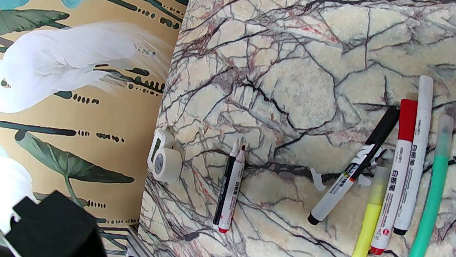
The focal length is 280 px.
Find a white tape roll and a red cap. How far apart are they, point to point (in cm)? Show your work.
White tape roll: pixel (167, 161), depth ≈ 51.9 cm
Red cap: pixel (409, 106), depth ≈ 21.2 cm
Difference across the image ≈ 29.9 cm
Depth difference = 51.9 − 21.2 = 30.7 cm
Distance = √(difference across the image² + depth difference²) = √(29.9² + 30.7²) = 42.9 cm
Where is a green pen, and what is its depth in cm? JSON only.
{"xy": [445, 126], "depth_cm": 18.3}
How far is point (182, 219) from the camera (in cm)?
49.8
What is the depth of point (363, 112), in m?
0.266
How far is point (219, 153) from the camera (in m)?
0.445
